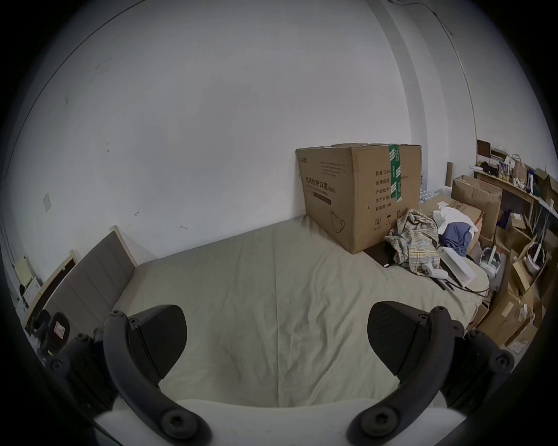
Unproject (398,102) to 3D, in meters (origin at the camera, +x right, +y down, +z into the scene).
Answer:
(1.197, -1.217, 1.063)

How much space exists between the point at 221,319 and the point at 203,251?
2.040 feet

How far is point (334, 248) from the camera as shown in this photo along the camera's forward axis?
0.83 m

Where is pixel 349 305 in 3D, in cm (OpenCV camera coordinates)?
(24.9, 29.3, 50.7)

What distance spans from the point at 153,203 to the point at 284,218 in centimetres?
99.4

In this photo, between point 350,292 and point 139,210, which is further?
point 139,210

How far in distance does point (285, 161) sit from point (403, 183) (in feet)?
2.49

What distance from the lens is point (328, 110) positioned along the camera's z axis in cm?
100.1

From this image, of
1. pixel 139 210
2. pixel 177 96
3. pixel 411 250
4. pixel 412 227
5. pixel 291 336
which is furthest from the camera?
pixel 139 210

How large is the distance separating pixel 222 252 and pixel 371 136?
1493mm

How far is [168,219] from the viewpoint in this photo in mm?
1024

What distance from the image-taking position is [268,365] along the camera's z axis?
0.37 m

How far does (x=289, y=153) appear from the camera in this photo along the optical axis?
107.4 centimetres

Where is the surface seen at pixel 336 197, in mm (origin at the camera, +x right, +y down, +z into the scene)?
(284, -130, 778)

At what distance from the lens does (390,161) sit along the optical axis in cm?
60.6

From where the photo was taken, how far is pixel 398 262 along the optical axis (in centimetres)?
59.1

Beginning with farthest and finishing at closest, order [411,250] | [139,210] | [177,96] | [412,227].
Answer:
[139,210]
[177,96]
[412,227]
[411,250]

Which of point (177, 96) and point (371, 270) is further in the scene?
point (177, 96)

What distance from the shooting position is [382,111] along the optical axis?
1077 millimetres

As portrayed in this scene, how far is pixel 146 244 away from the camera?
3.402 feet

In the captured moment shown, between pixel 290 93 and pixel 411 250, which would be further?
pixel 290 93

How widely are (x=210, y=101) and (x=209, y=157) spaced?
0.38 metres

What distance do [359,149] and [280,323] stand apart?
70.8cm
